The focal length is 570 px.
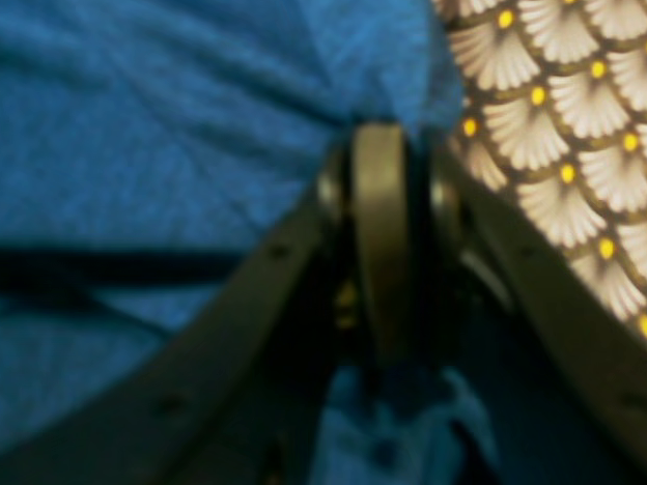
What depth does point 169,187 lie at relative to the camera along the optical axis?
0.522ft

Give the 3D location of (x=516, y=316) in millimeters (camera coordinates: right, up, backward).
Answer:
(25, -10, -72)

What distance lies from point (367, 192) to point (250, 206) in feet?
0.22

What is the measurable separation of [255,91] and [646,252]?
0.452 ft

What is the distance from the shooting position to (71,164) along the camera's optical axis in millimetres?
160

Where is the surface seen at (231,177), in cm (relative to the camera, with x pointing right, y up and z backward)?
(-2.4, 1.8, -15.9)

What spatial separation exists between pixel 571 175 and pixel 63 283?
154 millimetres

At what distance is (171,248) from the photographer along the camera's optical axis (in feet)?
0.52

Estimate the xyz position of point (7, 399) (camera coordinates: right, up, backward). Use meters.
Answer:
(-0.076, -0.038, -0.154)

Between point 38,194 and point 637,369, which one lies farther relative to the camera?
point 38,194

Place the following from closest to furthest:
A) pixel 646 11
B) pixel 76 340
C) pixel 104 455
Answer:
pixel 104 455 < pixel 76 340 < pixel 646 11

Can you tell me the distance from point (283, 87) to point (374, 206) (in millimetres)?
76

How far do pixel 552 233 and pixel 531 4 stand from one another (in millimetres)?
81

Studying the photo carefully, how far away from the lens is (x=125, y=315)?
0.16 meters

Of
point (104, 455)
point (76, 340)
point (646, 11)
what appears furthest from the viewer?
point (646, 11)

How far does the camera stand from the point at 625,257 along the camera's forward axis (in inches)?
7.06

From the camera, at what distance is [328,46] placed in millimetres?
160

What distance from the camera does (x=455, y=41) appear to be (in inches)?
7.17

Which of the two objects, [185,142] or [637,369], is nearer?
[637,369]

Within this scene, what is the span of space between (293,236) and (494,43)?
13.0 cm

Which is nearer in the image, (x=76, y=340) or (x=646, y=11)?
(x=76, y=340)

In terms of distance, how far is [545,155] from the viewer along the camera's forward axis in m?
0.18

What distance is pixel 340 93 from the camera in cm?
15.8
